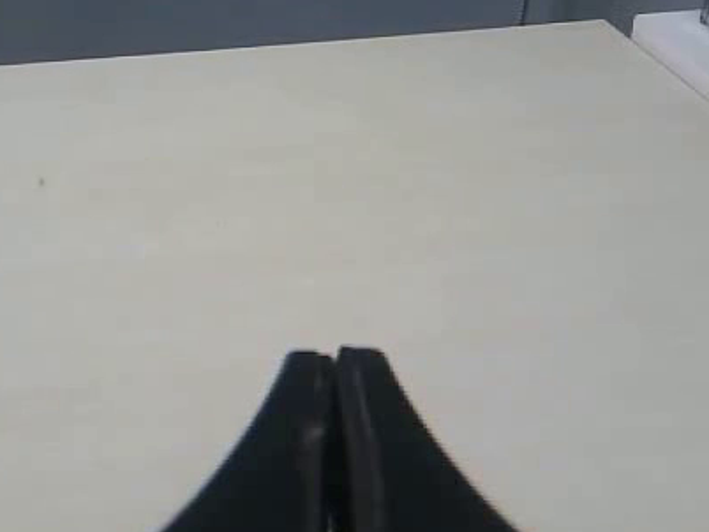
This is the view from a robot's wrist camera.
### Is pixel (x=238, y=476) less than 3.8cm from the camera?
nope

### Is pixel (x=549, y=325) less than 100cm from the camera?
yep

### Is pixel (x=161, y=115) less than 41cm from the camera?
nope

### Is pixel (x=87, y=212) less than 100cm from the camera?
yep

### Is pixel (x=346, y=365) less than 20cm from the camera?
yep

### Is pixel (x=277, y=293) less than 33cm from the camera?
nope

